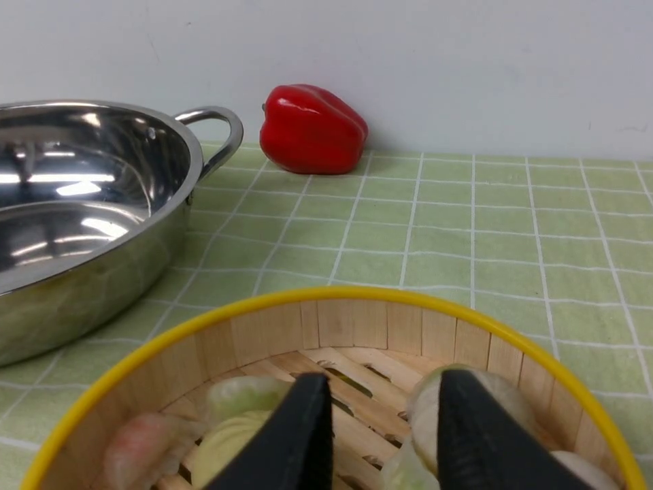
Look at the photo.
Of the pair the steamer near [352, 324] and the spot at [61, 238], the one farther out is the spot at [61, 238].
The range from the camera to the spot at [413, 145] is fifty-eight centimetres.
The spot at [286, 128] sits fifty-two centimetres from the camera.
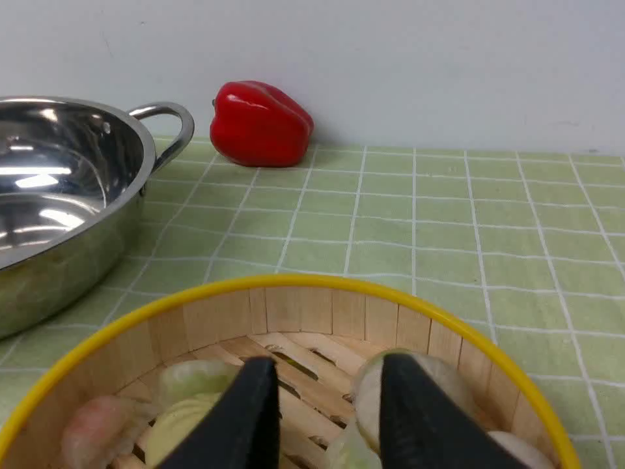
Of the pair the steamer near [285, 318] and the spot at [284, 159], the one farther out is the spot at [284, 159].
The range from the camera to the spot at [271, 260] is forty-one centimetres.
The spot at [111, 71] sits fifty-nine centimetres from the camera.
